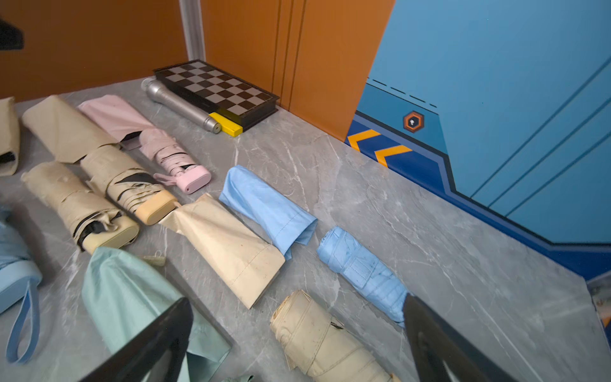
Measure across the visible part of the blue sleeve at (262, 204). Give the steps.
Actual span ≈ 17.5 cm
Endpoints: (227, 173), (307, 243)
Span in pixels = √((307 − 227)² + (243 − 173)²) = 106 px
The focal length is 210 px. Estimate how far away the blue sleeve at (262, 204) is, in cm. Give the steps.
Depth = focal length × actual span / span in pixels = 210 × 17.5 / 106 = 34.7 cm
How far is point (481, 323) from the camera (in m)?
0.319
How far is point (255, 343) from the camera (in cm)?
25.5
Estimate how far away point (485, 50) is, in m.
0.378
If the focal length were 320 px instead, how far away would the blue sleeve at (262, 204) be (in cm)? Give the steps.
Depth = focal length × actual span / span in pixels = 320 × 17.5 / 106 = 52.8 cm
